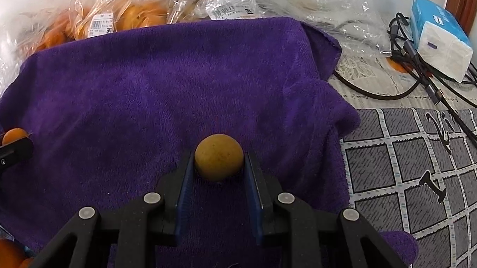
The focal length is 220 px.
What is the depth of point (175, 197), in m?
0.08
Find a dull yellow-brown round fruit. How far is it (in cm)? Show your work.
Location: (219, 155)
Opposite edges: (208, 136), (227, 176)
Span in the image = √((227 - 208)² + (176 - 136)²) = 44 px
Physical span ≈ 2.4 cm
Distance = focal length · physical span / span in the image = 220 · 2.4 / 44 = 12.0 cm
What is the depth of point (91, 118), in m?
0.17
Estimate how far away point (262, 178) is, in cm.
9.1
